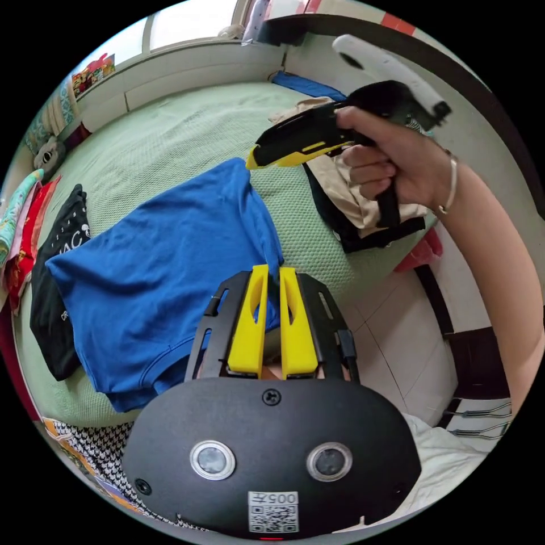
Report the depth value at the spot at (x=183, y=361).
Answer:
0.185 m
I want to know how far the spot at (x=164, y=248) is from the camera.
Answer:
0.223 m
What's the depth of the spot at (x=139, y=272) in this frame?
Answer:
0.201 m
I'm trying to figure out if the spot at (x=390, y=318) or the spot at (x=322, y=165) is closer to the camera. Which?
Answer:
the spot at (x=322, y=165)
